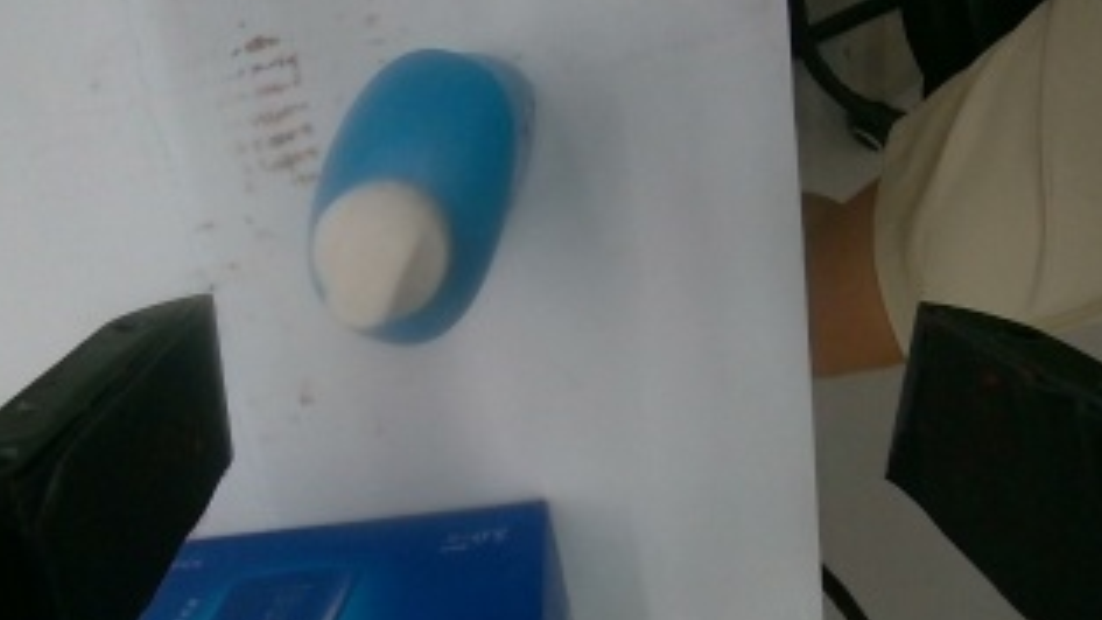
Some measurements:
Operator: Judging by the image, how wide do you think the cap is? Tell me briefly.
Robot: Roughly 3cm.
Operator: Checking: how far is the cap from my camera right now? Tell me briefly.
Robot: Maybe 18cm.
